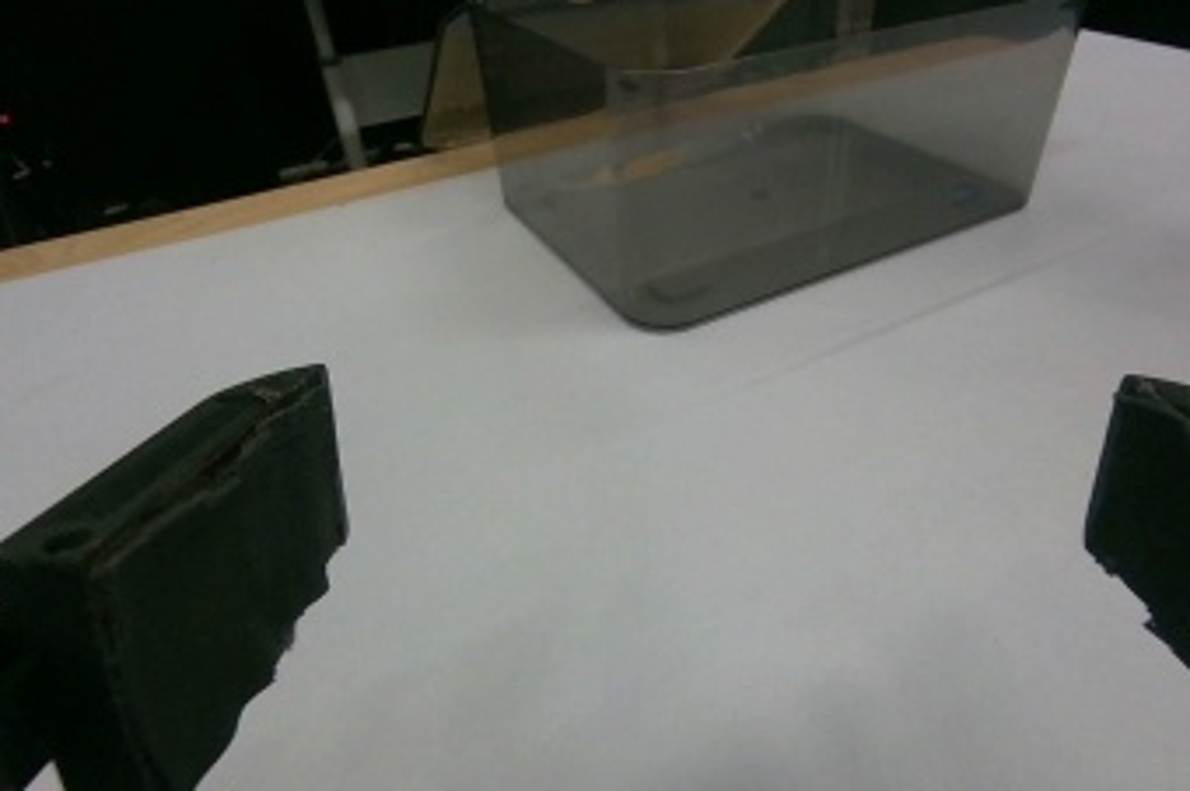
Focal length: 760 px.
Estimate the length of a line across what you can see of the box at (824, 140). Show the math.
Physical span ≈ 35.1 cm
Endpoints: (428, 140), (1044, 140)
Span in pixels = 1044 - 428 = 616 px
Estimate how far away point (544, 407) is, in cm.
26.3
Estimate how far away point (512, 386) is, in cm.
27.3
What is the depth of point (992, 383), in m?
0.26
